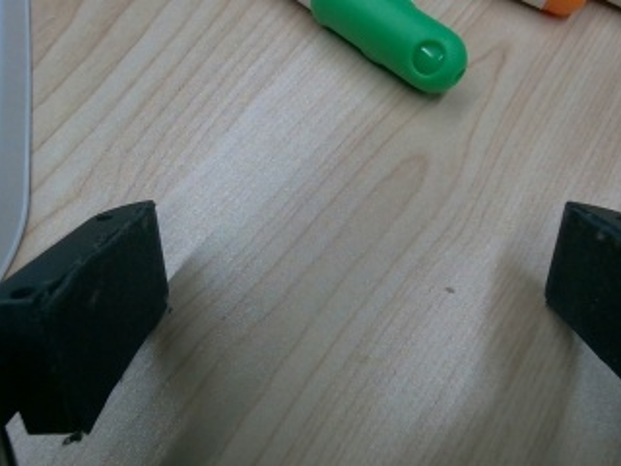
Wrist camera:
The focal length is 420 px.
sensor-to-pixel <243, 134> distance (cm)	11
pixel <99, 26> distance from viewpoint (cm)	13
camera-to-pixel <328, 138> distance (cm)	11
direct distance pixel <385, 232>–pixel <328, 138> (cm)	3
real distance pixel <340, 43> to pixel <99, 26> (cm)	8
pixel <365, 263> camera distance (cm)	10
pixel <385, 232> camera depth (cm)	10
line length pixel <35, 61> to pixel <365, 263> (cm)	11
